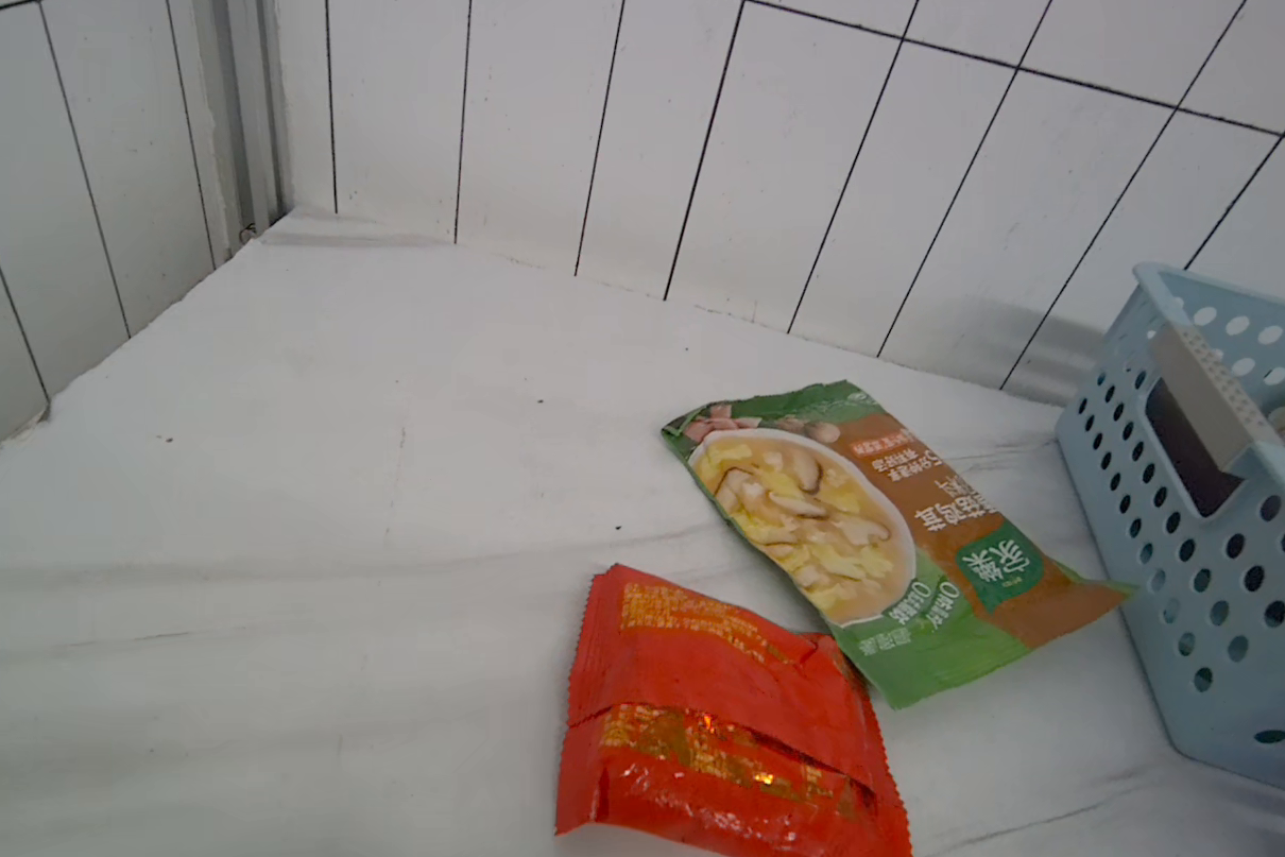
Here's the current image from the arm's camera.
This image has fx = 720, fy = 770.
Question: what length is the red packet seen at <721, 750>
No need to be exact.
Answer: approximately 9 cm

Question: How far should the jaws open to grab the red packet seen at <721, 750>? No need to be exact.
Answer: approximately 7 cm

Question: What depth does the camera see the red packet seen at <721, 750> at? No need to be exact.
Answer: approximately 18 cm

